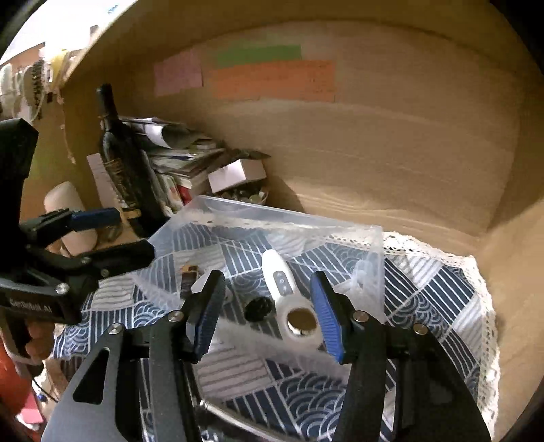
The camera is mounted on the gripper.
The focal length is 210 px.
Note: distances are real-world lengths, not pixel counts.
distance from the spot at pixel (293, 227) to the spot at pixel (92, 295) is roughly 33.1 centimetres
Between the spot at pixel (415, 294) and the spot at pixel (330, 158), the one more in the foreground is the spot at pixel (415, 294).
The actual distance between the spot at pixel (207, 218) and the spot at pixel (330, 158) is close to 21.5 centimetres.
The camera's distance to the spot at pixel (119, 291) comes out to 24.3 centimetres.
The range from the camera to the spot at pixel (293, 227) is 30.0 centimetres.
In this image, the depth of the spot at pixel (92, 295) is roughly 22.6 centimetres.
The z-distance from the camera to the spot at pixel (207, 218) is 32.4 centimetres.
